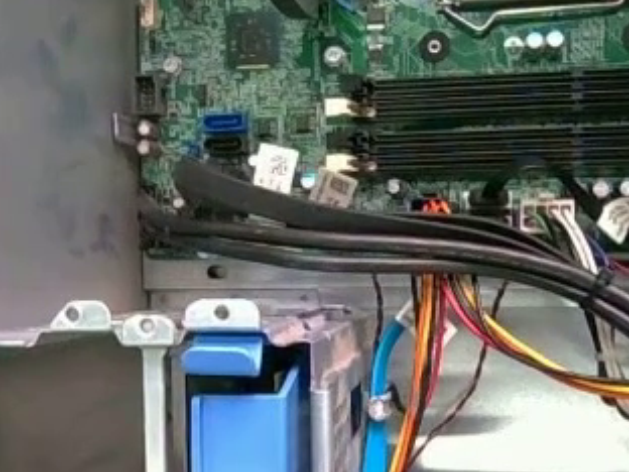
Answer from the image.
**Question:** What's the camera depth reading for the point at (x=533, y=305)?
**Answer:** 32.4 centimetres

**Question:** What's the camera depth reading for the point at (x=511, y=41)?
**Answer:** 31.1 centimetres

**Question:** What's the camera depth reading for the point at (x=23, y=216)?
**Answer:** 25.1 centimetres

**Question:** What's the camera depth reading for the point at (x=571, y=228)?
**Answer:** 26.9 centimetres

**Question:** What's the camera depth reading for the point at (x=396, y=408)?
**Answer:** 27.8 centimetres

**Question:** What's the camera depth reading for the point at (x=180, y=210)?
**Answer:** 32.4 centimetres

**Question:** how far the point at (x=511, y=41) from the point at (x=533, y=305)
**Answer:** 10.4 centimetres

